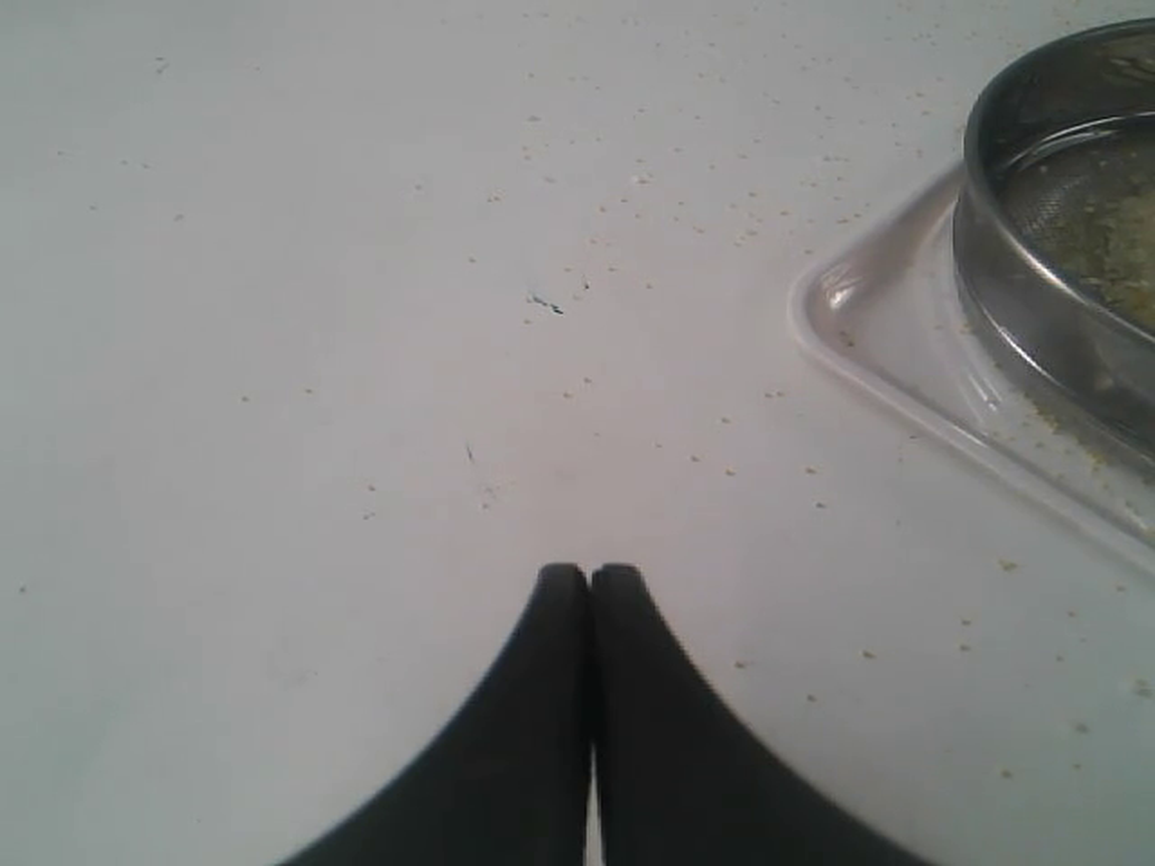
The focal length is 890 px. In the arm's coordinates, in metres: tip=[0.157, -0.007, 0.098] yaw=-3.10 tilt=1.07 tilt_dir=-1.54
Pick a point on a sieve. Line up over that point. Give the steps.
Sieve: at (1056, 202)
Spot straight below the gripper: (573, 844)
Offset right in the image: about 0.178 m
Offset up in the image: about 0.214 m
Image right, in the arm's axes = (cos(yaw), sin(yaw)) = (cos(-3.10), sin(-3.10)) = (-0.999, -0.042)
Image up, in the arm's axes = (-sin(yaw), cos(yaw)) = (0.042, -0.999)
Move = offset right * image right + offset up * image up = 0.178 * (-0.999, -0.042) + 0.214 * (0.042, -0.999) = (-0.169, -0.221) m
Goal = tip + move = (0.157, -0.007) + (-0.169, -0.221) = (-0.012, -0.228) m
Distance to move = sqrt((-0.169)^2 + (-0.221)^2) = 0.278 m
Lined up to begin with (within 0.02 m)? 0.278 >= 0.02, so no
